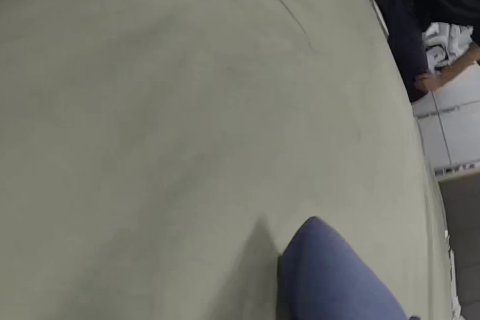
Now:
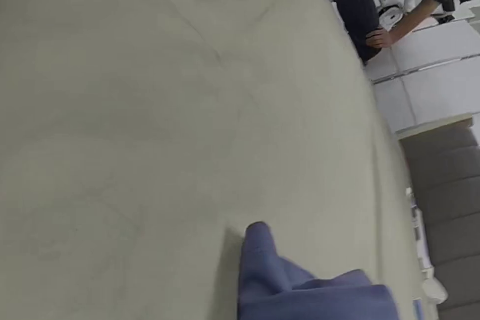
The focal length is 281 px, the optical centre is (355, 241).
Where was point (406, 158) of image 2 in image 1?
[443, 200]
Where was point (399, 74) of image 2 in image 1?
[437, 111]
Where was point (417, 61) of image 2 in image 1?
[455, 99]
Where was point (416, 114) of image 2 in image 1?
[451, 152]
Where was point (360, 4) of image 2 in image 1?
[412, 47]
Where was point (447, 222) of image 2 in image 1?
[477, 265]
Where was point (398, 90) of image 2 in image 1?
[435, 128]
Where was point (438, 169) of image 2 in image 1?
[472, 214]
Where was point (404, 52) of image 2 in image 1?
[443, 90]
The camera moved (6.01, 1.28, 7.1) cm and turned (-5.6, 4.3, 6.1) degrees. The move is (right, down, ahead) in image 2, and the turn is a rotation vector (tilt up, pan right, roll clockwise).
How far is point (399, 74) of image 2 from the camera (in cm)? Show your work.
Same point in image 1: (437, 111)
Lens distortion: too large to triangulate
Estimated depth ≈ 308.6 cm
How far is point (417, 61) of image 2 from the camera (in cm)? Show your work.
Same point in image 1: (455, 99)
Lens distortion: too large to triangulate
Estimated depth ≈ 308.1 cm
